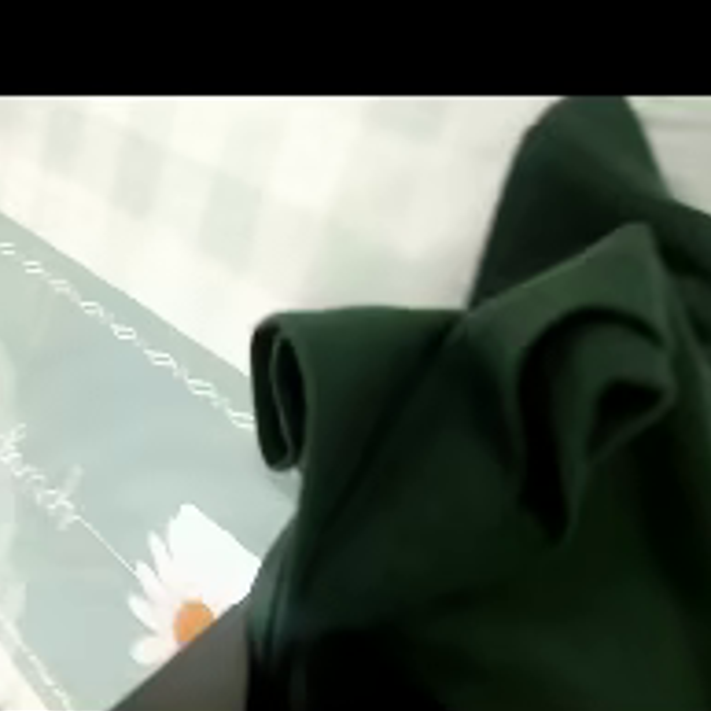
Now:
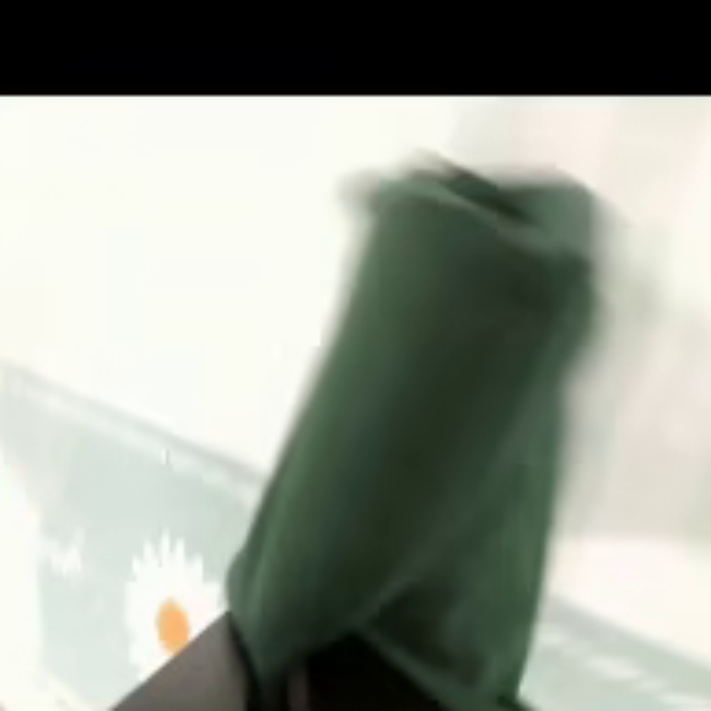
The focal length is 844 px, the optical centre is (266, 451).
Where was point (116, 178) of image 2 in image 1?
out of view
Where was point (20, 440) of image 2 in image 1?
[3, 323]
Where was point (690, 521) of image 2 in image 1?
out of view
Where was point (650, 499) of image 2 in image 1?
out of view
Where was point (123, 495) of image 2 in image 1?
[141, 439]
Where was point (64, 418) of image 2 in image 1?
[66, 308]
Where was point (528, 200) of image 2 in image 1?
out of view
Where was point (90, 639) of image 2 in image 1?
[76, 609]
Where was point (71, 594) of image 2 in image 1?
[56, 546]
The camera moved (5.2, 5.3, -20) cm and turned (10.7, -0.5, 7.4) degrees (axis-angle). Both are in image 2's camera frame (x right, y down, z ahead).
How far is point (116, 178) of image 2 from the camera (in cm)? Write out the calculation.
Same point in image 1: out of view, so can't triangulate
Estimated depth ≈ 60.8 cm
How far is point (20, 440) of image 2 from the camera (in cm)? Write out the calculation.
Same point in image 1: (3, 323)
Lens distortion: small
Without the rotation = (3, 323) rotated by (-10.7, 0.5, -7.4) degrees = (9, 515)
Shift in y = 515 − 440 = 75 px
Pixels from centre = 515 − 451 = 64 px
Depth = (focal length × move down − pixels from centre × move ahead) ÷ shift = (844 × 5.3 − 64 × (-20)) ÷ 75 = (4473.2 − (-1280)) ÷ 75 = 5753.2 ÷ 75 = 76.7 cm
